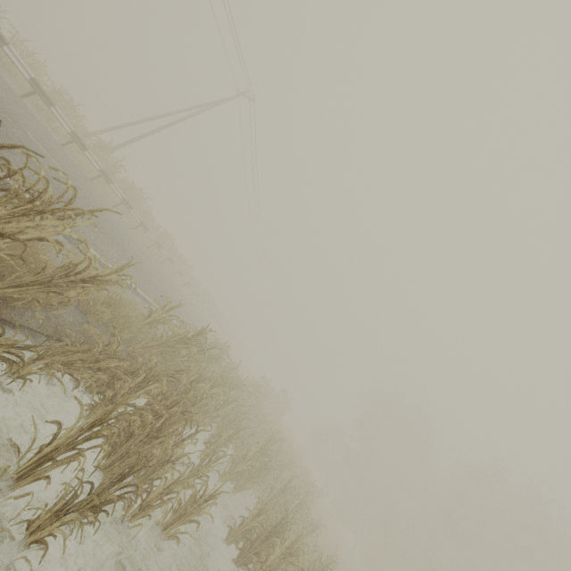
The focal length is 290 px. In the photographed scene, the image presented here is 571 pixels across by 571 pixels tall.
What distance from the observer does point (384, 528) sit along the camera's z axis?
987 inches

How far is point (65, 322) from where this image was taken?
213 inches

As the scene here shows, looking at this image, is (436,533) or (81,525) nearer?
(81,525)

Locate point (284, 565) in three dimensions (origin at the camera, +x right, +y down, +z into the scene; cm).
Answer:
(-3, 593, 605)

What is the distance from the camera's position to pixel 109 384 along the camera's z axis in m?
5.18

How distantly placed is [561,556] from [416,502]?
10.8 meters

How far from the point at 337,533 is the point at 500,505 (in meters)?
16.5

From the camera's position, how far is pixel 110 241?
10500mm

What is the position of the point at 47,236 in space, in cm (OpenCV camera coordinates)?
(-289, -59, 346)

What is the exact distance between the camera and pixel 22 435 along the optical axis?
13.5 ft

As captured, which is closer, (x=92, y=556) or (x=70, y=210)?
(x=70, y=210)

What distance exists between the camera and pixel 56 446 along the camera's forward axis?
3188mm

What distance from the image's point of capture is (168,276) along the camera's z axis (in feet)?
66.4

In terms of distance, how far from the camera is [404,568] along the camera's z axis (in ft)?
83.0

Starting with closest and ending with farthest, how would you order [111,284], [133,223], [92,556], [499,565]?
[92,556], [111,284], [133,223], [499,565]

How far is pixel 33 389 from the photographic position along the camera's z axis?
15.4 feet

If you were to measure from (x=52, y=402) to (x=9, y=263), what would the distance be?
7.97 ft

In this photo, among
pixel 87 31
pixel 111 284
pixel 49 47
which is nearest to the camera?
pixel 111 284

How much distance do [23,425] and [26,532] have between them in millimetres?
1843

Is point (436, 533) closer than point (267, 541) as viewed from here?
No
